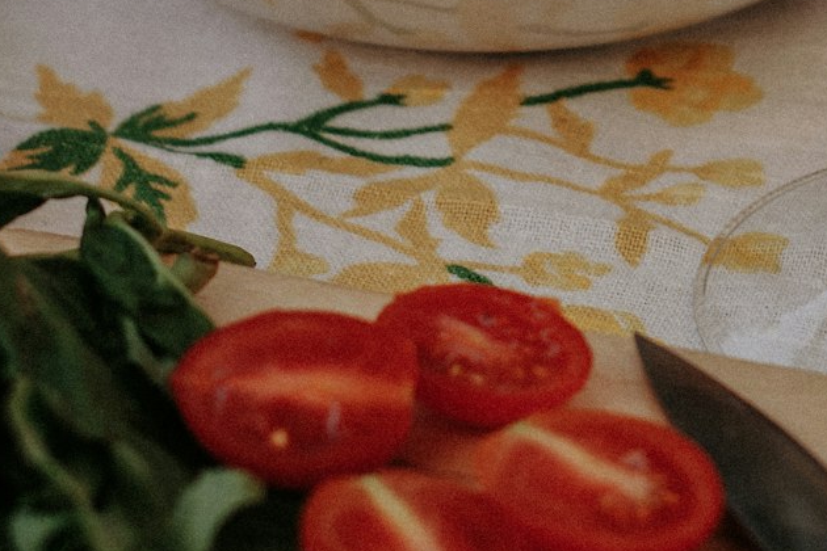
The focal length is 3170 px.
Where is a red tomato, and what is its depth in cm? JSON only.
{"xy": [603, 491], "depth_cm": 43.3}
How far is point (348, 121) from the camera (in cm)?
56.0
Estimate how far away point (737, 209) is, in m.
0.54
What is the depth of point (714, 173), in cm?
54.9
